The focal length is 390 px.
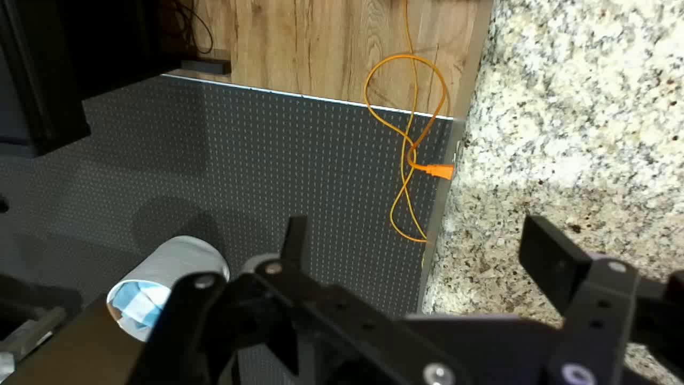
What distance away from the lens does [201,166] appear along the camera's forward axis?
158.0 centimetres

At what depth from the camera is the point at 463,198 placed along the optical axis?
0.435 meters

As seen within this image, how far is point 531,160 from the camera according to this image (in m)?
0.396

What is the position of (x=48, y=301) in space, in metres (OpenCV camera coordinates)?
(-1.760, 0.639, 2.331)

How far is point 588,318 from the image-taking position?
0.286ft

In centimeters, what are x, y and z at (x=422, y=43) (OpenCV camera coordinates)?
(23.3, -45.1, 117.4)

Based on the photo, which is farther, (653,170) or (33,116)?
(33,116)

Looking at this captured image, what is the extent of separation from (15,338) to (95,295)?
0.450 meters

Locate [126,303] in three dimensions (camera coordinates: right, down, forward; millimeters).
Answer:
(-900, 456, 1622)

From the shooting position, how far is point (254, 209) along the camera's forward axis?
5.315ft

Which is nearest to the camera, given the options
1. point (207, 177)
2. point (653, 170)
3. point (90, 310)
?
point (653, 170)

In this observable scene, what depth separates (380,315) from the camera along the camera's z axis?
89 millimetres

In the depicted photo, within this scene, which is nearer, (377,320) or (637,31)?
(377,320)

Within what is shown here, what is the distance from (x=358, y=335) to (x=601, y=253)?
440mm

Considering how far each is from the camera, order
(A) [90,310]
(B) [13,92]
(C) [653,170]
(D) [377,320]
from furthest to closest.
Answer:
(A) [90,310]
(B) [13,92]
(C) [653,170]
(D) [377,320]

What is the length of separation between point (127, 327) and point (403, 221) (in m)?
1.232

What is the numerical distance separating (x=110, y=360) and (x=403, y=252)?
1301mm

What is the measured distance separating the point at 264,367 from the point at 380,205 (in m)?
1.230

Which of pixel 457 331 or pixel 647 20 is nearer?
pixel 457 331

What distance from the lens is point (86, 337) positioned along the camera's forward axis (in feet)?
5.456

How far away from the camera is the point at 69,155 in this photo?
1723mm

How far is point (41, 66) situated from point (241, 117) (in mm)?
691

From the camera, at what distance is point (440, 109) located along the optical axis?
1251 millimetres
